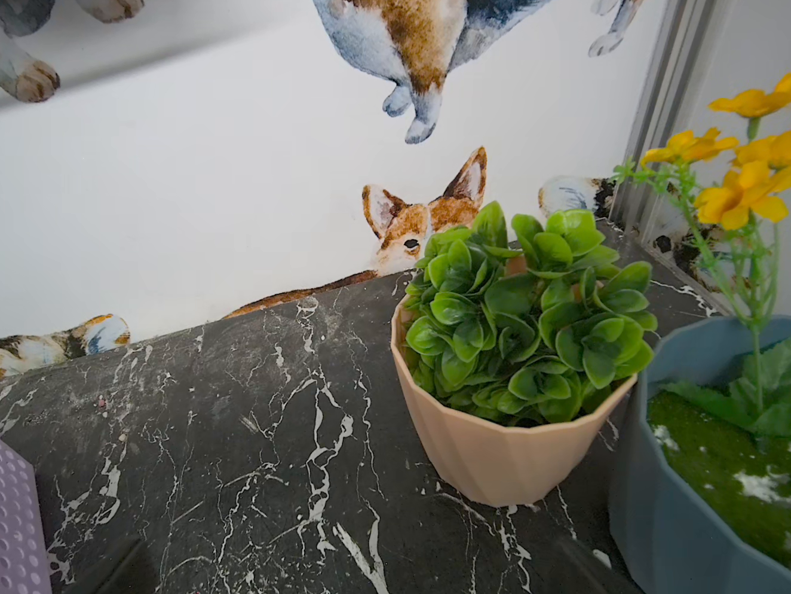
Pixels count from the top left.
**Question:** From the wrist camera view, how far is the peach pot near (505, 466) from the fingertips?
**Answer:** Around 6.1 inches.

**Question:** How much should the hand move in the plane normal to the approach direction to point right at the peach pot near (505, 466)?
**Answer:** Right 3.3 inches and down 3.0 inches.

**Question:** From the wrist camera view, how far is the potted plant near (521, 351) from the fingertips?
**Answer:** Around 5.8 inches.

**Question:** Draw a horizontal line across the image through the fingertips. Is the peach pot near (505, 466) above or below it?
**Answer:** Above.

